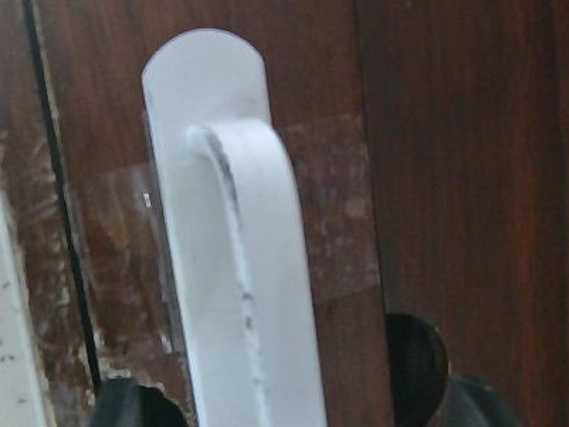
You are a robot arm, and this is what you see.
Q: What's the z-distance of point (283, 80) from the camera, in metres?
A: 0.168
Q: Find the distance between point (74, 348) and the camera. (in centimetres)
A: 15.8
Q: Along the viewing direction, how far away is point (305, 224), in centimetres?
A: 17.5
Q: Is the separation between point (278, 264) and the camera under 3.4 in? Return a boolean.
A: False
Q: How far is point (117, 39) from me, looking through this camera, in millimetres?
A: 154
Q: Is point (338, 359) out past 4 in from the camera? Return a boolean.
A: True
